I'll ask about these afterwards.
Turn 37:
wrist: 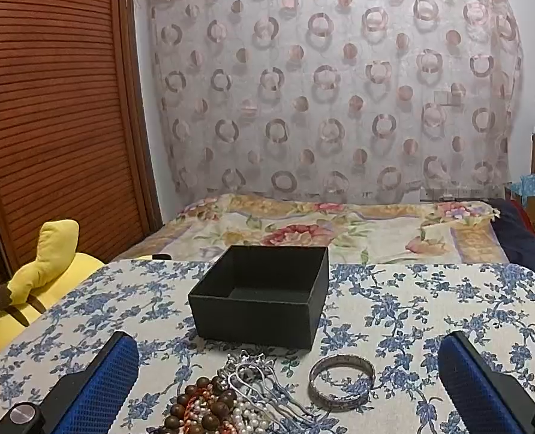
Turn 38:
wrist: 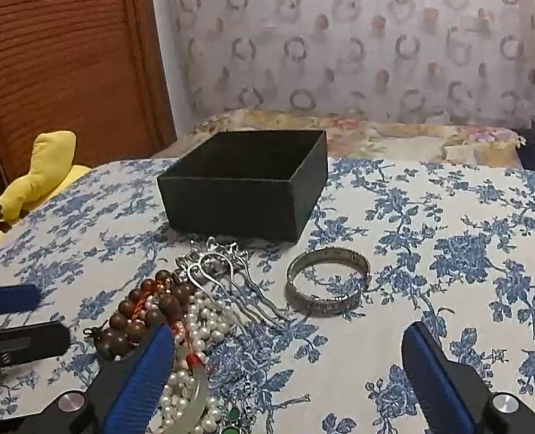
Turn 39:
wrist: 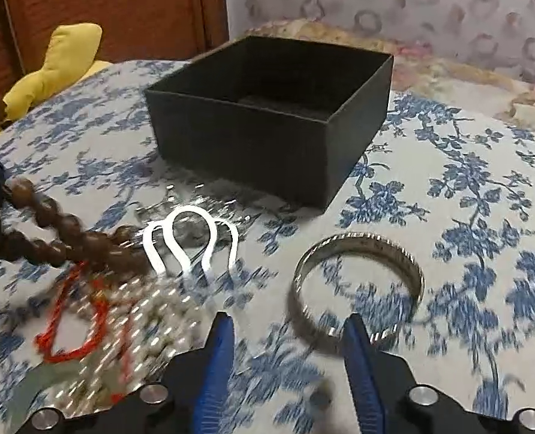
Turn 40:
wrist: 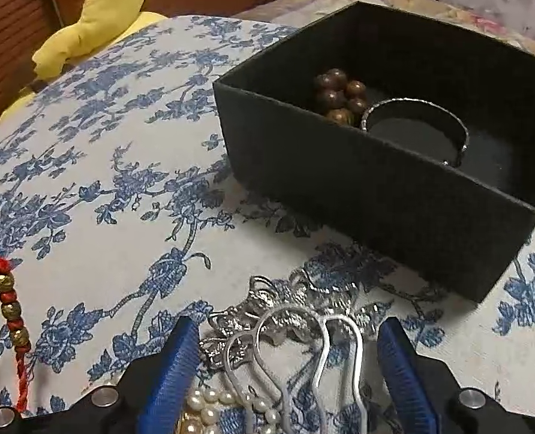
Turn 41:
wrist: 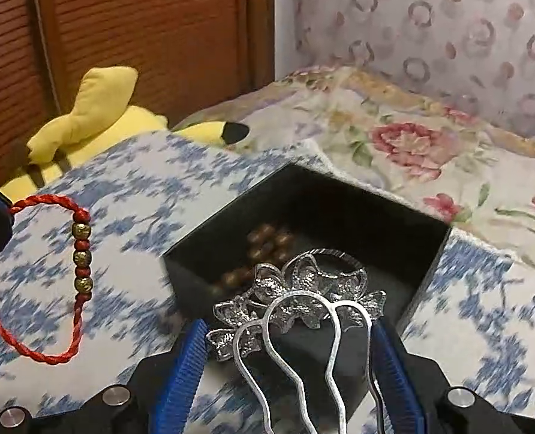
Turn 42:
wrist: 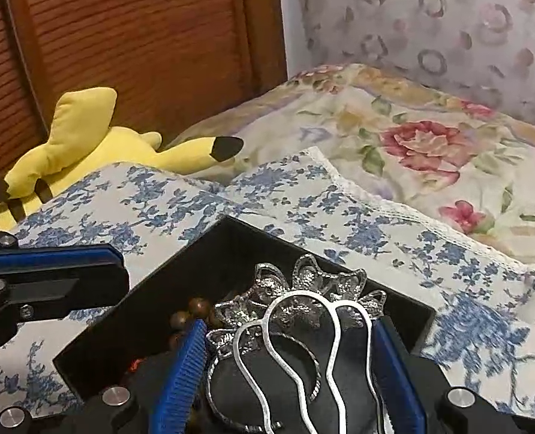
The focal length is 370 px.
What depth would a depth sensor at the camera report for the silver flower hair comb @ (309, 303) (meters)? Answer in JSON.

{"value_m": 0.12}

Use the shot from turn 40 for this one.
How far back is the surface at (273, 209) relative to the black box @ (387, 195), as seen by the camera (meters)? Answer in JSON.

{"value_m": 0.05}

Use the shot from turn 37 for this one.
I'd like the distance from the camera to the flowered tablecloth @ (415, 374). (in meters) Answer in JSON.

{"value_m": 0.30}

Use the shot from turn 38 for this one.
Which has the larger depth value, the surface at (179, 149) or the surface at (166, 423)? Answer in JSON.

{"value": "surface at (179, 149)"}

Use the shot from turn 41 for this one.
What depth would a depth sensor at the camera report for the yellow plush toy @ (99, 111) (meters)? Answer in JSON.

{"value_m": 0.60}

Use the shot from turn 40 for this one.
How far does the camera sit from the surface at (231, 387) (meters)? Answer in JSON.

{"value_m": 0.12}

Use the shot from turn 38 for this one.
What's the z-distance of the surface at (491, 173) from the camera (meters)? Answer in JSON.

{"value_m": 0.37}

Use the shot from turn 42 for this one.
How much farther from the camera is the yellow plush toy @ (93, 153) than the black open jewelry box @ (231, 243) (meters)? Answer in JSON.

{"value_m": 0.38}

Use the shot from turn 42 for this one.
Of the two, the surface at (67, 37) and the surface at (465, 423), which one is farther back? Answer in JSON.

{"value": "surface at (67, 37)"}

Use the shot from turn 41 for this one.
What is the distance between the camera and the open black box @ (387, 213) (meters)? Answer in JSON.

{"value_m": 0.24}

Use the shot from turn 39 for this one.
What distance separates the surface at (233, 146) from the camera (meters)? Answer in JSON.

{"value_m": 0.21}

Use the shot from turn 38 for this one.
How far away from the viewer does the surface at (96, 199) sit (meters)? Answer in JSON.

{"value_m": 0.45}

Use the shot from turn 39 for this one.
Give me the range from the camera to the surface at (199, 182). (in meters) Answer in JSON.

{"value_m": 0.24}

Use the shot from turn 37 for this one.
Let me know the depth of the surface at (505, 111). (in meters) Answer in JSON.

{"value_m": 1.80}

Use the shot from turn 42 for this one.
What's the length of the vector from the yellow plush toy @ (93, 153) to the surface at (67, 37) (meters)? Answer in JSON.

{"value_m": 0.36}

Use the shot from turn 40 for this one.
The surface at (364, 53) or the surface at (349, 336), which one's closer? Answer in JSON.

{"value": "surface at (349, 336)"}

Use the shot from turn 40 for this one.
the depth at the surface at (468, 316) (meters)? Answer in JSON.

{"value_m": 0.12}

